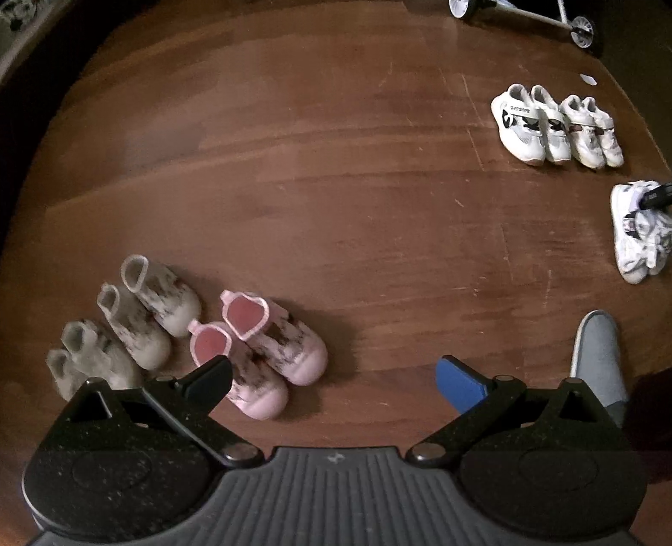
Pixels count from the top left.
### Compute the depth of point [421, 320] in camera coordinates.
About 385 mm from the camera.

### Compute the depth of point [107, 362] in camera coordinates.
About 346 mm from the camera.

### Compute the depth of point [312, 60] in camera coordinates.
About 545 mm from the camera.

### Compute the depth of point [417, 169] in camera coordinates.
About 450 mm from the camera.

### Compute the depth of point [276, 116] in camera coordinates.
About 498 mm from the camera.

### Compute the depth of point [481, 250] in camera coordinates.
About 408 mm from the camera.

